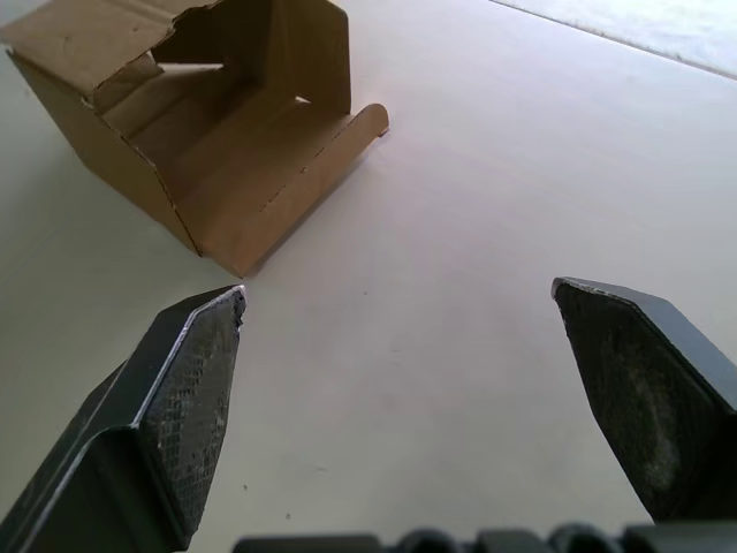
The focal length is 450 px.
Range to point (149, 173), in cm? About 16.4 cm
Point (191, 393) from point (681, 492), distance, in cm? About 7.2 cm
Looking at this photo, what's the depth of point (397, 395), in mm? About 146 mm
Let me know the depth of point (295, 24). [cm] About 20.8 cm
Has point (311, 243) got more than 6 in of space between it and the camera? Yep
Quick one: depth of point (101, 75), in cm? About 16.7 cm
